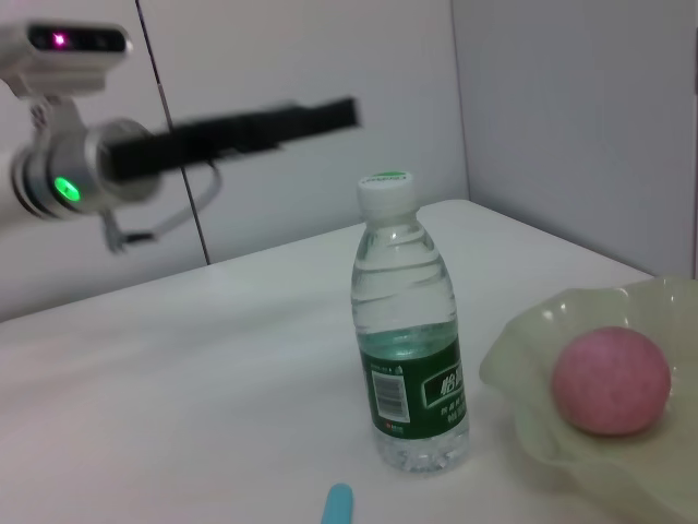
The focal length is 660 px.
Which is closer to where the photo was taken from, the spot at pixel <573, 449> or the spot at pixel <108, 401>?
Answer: spot at pixel <573, 449>
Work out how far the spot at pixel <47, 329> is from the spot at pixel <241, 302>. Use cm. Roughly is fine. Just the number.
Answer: 20
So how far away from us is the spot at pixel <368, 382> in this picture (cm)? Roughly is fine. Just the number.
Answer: 39
